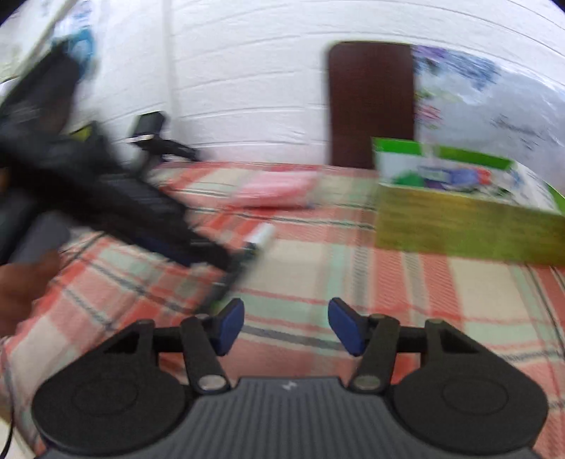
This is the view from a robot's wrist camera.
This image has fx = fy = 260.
need distance the marker at pixel x=260, y=237 to point x=126, y=173
(in millimetres)
173

Work out how far the pink packet at pixel x=275, y=188 is from the camera's viewpoint. (in millimetres)
320

Please give distance of the pink packet at pixel x=275, y=188 from the green box at pixel x=466, y=225. (in millimetres)
222

Depth estimate for the marker at pixel x=260, y=237, please. (in millimetres)
262

Find the distance between the green box at pixel x=466, y=225 and the camera. (in millimetres)
206

I want to know how far point x=265, y=99 is from the camera. (in millimetres)
472

What margin of depth does point x=272, y=147 have over point x=126, y=173 (millimetres)?
431

Which of point x=103, y=330 and point x=310, y=175 is at the greater distance from the camera?
point x=310, y=175

